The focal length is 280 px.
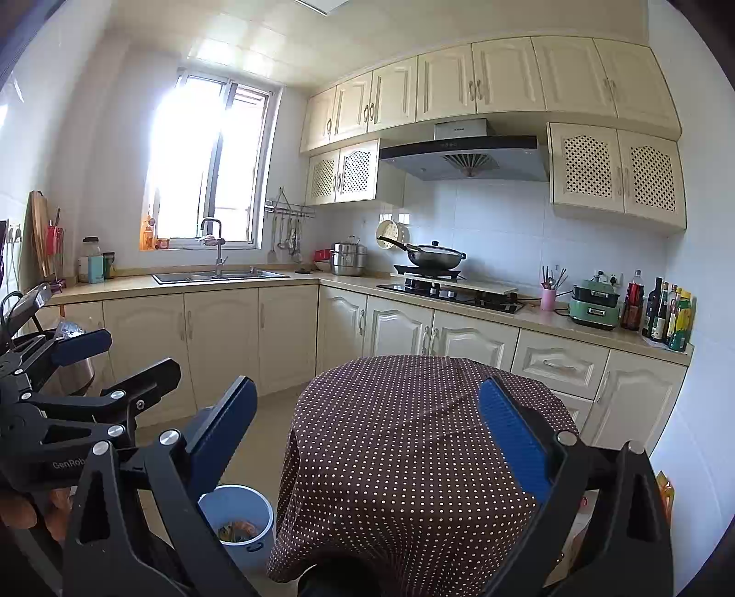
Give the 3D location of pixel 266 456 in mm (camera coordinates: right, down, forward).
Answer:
(-477, 757, 1151)

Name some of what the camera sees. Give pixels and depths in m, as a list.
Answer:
- bin [239,514]: 0.670 m

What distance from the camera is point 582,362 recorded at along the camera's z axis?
827mm

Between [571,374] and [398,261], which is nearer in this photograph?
[571,374]

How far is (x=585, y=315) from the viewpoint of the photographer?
0.904 m

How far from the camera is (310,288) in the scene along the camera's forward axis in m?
1.722

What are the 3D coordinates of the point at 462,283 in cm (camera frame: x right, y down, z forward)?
(46.0, -7.5, 129.6)

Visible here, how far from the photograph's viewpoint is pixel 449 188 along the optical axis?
1719mm

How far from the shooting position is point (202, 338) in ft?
4.030

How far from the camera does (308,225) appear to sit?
2277 millimetres

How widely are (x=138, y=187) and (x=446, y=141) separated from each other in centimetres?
179.2

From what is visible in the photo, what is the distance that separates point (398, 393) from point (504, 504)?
1.079 ft

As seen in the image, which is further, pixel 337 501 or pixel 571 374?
pixel 571 374

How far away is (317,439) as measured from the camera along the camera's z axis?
0.385 metres

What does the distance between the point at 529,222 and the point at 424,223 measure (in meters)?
0.725

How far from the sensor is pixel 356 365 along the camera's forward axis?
690 mm

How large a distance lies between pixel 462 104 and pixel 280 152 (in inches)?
55.78

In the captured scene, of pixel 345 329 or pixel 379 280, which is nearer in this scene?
pixel 345 329
